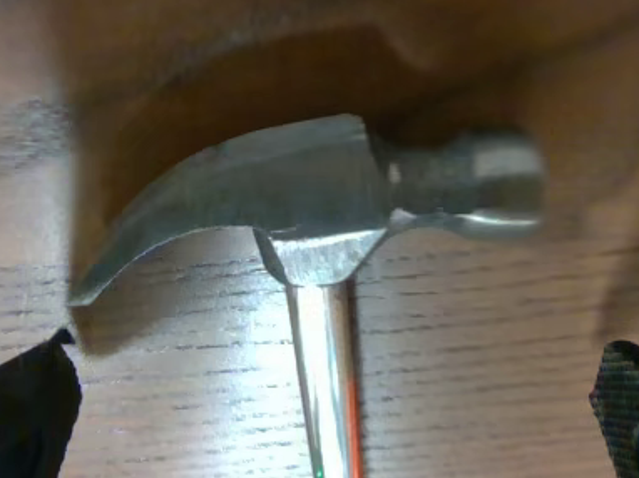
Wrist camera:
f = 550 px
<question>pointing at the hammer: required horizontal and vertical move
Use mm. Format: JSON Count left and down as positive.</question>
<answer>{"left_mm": 3, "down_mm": -41}</answer>
